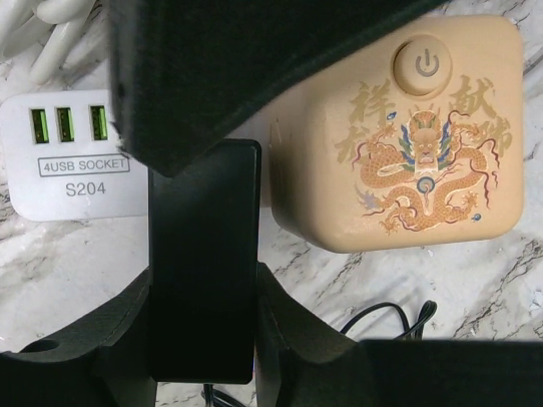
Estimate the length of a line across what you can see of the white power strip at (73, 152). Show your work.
Actual span ~ 4.8 cm
Opposite edges: (69, 91), (78, 219)
Span in pixels = sqrt((78 - 69)**2 + (219 - 91)**2) = 128 px
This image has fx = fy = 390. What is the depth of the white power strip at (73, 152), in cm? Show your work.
Depth = focal length * actual span / span in pixels = 390 * 4.8 / 128 = 14.6 cm
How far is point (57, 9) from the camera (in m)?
0.127
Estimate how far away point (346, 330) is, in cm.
19.5
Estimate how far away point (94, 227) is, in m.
0.185
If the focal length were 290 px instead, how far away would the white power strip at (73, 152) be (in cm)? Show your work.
Depth = focal length * actual span / span in pixels = 290 * 4.8 / 128 = 10.9 cm
